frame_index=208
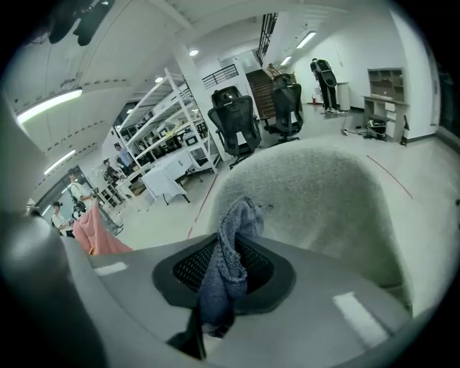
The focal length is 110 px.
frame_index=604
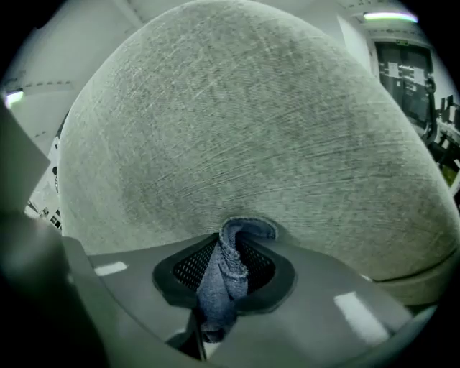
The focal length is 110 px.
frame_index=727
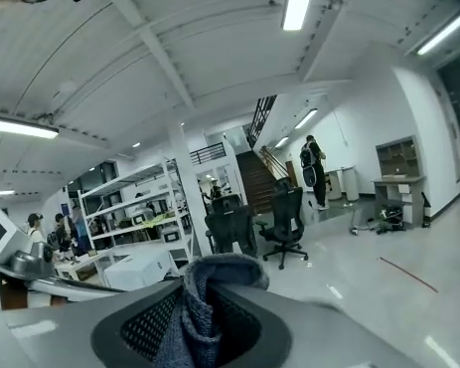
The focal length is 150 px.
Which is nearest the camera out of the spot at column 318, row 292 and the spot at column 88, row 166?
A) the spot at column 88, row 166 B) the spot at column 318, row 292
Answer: B) the spot at column 318, row 292
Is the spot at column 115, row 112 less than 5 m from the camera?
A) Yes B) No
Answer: A) Yes
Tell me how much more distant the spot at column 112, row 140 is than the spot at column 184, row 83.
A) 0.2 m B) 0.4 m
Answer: B) 0.4 m
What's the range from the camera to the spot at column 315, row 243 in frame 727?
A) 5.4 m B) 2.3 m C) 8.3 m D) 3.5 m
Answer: B) 2.3 m
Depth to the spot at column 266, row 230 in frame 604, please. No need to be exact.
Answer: 0.1 m.
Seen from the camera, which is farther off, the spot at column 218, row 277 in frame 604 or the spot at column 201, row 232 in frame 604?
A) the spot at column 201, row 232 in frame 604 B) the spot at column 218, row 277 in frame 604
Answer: A) the spot at column 201, row 232 in frame 604
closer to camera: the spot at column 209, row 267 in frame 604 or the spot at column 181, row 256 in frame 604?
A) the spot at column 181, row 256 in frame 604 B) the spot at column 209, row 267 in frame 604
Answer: A) the spot at column 181, row 256 in frame 604
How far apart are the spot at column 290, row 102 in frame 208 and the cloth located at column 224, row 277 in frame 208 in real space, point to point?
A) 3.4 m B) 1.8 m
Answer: B) 1.8 m
